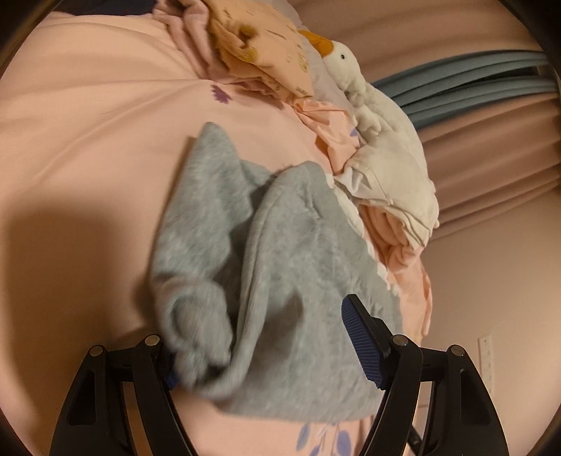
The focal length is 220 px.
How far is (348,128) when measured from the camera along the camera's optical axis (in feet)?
1.192

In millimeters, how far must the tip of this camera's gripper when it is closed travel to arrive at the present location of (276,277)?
13

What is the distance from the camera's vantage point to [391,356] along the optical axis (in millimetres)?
67

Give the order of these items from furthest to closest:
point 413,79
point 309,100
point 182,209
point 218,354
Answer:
1. point 413,79
2. point 309,100
3. point 182,209
4. point 218,354

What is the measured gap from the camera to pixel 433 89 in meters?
0.704

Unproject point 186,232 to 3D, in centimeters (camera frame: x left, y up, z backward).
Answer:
(4.6, 0.5, -10.0)

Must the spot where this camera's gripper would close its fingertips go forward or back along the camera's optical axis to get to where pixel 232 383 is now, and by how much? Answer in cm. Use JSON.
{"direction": "back", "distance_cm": 5.6}

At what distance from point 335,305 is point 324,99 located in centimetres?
34.7

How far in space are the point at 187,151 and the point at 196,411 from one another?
5.94 inches

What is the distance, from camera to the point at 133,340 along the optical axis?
73 millimetres

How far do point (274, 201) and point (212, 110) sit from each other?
0.093m

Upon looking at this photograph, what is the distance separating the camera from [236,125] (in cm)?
16.7

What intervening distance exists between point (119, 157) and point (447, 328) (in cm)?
160.3

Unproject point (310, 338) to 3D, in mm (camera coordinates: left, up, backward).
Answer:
(-20, -65, -134)

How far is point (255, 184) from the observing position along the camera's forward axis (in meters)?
0.164

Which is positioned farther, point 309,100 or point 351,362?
point 309,100

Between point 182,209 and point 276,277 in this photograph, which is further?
point 276,277

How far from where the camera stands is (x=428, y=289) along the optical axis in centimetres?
73.5

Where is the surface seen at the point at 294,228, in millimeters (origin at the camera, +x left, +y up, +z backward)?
(-12, 10, -168)

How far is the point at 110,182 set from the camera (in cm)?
7.8

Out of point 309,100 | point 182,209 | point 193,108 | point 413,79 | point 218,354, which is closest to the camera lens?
point 218,354

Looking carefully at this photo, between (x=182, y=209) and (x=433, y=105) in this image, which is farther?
(x=433, y=105)

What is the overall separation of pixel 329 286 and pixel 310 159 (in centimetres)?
17.9

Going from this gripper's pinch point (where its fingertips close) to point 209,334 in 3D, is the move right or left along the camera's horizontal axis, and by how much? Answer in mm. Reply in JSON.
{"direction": "left", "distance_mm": 27}

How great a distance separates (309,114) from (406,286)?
56.7cm

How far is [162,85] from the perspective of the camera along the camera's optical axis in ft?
0.355

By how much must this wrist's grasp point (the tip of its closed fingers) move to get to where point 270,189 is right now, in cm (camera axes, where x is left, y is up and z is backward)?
(0.7, 7.3, -2.4)
